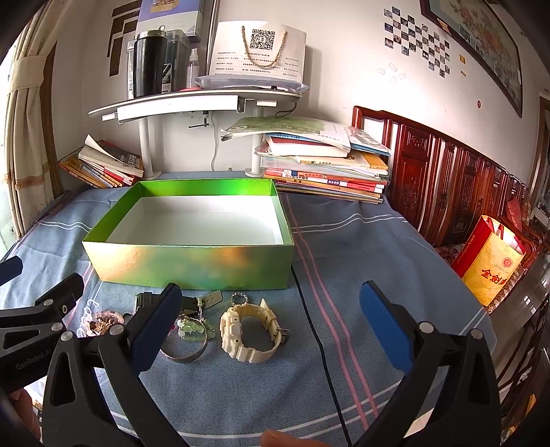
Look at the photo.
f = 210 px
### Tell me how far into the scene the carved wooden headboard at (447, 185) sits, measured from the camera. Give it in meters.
Approximately 0.789 m.

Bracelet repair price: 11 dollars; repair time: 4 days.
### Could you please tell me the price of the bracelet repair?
11 dollars

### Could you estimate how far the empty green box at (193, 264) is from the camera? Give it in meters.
Roughly 0.225 m.

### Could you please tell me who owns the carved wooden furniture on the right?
I'm sorry, but the photo can't tell me who owns it.

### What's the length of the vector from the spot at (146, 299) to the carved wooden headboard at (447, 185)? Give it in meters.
It comes to 1.219 m.

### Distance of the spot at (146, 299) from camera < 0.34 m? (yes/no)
Yes

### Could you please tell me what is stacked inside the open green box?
Nothing is stacked inside the green box; it is empty.

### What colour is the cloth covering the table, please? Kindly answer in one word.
Blue

